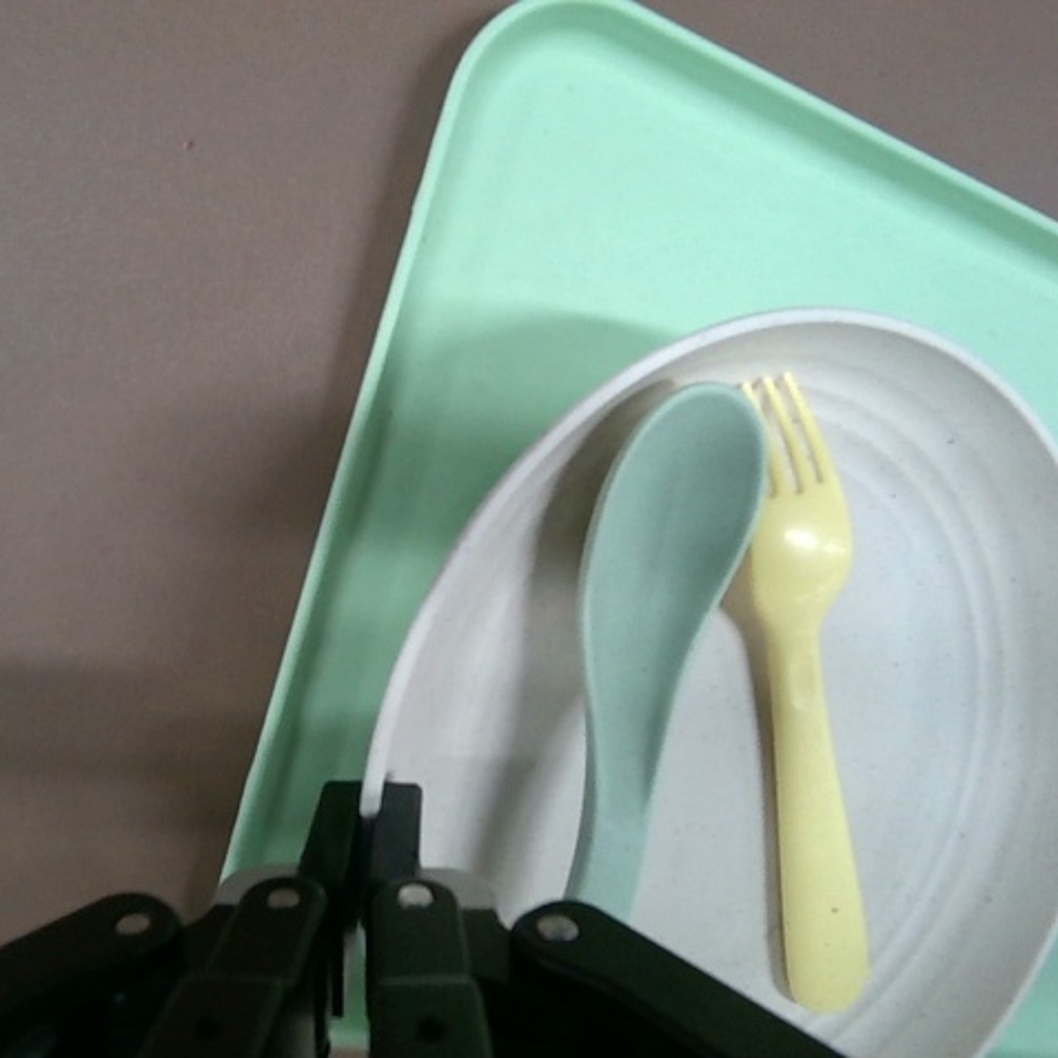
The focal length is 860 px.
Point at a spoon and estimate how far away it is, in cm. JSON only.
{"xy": [679, 497], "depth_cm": 17.3}
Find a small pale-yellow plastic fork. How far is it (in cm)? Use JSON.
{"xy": [799, 555], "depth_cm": 19.8}
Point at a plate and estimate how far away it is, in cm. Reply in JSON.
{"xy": [965, 642], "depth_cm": 21.7}
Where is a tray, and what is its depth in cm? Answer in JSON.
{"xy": [631, 189], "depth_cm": 21.3}
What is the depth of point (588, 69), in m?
0.205
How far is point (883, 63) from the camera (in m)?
0.228
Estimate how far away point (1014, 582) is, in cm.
20.9
